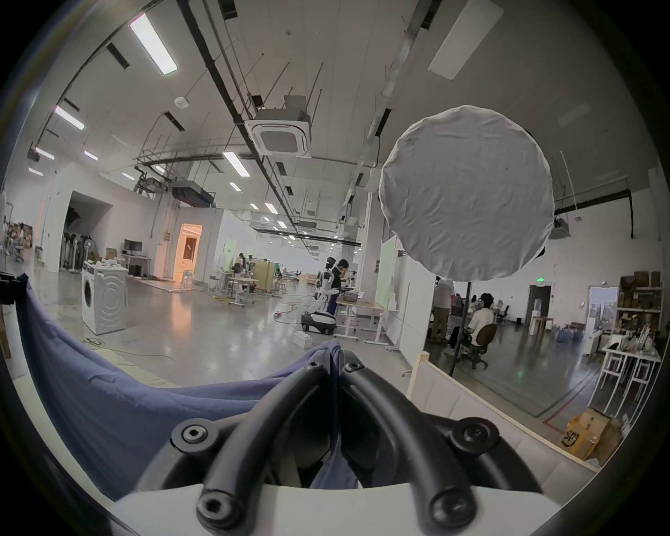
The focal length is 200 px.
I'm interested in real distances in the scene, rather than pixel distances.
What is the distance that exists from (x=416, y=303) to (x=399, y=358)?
972 mm

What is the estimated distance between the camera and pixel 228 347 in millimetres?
2369

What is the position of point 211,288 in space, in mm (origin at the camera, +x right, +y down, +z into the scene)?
(-4220, 689, 5910)

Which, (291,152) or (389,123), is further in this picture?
(389,123)

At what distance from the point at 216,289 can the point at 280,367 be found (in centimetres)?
510.9

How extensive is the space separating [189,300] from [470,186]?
5676 mm

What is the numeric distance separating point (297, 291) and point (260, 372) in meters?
5.212

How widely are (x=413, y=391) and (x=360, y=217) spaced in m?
7.028

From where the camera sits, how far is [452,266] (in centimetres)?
88.9

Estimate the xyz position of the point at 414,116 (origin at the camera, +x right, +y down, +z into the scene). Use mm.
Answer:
(1900, -3664, 3619)

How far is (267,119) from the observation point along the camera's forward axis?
2279 mm

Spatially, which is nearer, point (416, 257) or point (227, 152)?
point (416, 257)

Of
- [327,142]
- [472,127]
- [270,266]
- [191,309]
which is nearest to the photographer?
[472,127]

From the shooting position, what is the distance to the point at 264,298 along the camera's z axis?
6331 millimetres

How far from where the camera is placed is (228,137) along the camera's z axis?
4775 millimetres

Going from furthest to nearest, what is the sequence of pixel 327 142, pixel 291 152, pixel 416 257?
pixel 327 142, pixel 291 152, pixel 416 257

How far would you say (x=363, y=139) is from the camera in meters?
4.894

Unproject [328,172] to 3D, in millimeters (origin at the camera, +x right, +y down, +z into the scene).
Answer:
(-250, -3536, 6816)

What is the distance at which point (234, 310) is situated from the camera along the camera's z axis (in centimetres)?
438.3

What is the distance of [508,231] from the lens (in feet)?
2.044

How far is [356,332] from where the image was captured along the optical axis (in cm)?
427.5

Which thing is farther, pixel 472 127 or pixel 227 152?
pixel 227 152

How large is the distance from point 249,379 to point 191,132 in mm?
7224
